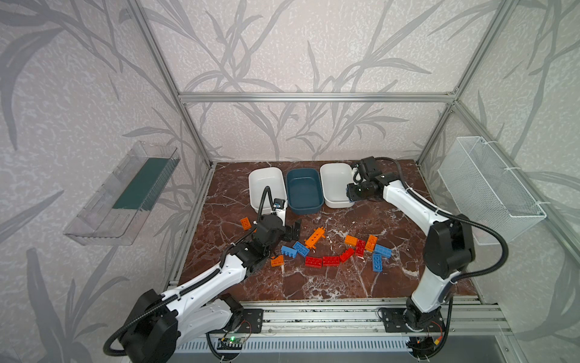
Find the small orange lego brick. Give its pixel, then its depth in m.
(244, 221), 0.974 m
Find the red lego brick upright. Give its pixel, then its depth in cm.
(360, 245), 91.3 cm
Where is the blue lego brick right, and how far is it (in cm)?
(380, 250), 89.0 cm
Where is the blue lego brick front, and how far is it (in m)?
(377, 262), 0.863 m
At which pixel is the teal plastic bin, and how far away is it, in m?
(305, 193), 1.087 m
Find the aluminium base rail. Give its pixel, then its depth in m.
(467, 315), 0.785 m
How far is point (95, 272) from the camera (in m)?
0.604
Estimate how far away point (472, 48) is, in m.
0.833
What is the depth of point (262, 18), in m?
0.762
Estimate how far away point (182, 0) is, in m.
0.723
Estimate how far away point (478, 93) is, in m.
0.864
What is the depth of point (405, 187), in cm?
61.6
